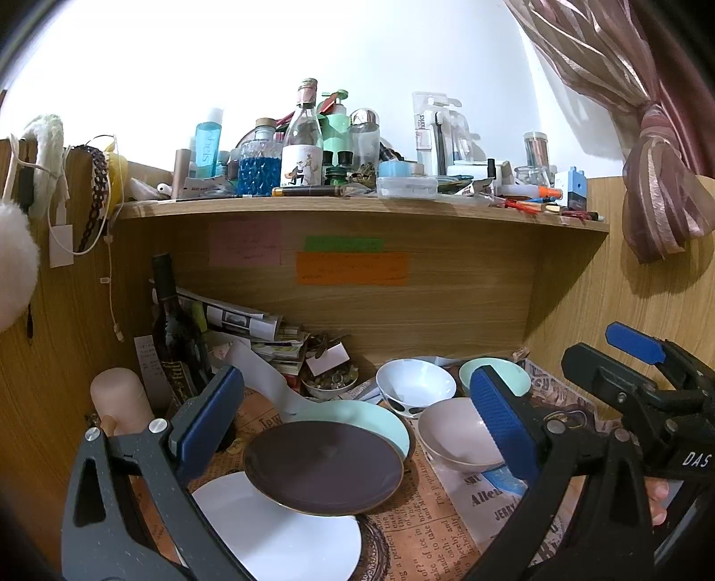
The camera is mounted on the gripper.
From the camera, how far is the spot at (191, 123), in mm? approximately 410mm
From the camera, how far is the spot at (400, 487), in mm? approximately 273mm
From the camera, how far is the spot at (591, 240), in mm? approximately 351mm
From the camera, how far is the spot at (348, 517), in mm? approximately 214mm
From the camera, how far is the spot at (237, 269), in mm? approximately 488mm
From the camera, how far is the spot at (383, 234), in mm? approximately 500mm
